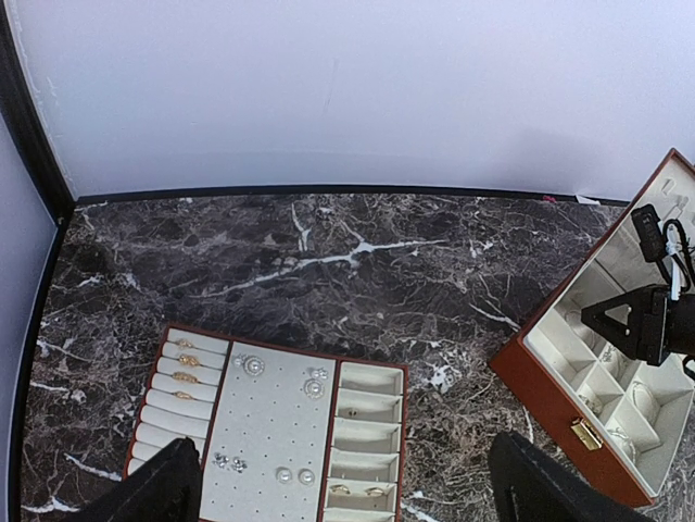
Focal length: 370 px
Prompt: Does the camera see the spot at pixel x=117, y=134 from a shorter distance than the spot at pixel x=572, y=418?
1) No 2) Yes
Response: 1

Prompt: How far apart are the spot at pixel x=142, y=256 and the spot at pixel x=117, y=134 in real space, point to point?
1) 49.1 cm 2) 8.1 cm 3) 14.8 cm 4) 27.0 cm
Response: 3

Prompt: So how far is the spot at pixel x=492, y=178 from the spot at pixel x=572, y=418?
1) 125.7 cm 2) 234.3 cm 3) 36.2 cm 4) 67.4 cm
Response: 3

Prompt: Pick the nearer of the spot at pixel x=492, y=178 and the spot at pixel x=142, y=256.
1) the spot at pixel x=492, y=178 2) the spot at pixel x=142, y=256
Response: 2

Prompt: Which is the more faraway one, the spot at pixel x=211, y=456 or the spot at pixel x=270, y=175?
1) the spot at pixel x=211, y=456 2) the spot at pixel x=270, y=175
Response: 2

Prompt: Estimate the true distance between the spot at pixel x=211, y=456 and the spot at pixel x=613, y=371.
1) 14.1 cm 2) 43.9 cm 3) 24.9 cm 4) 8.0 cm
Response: 2

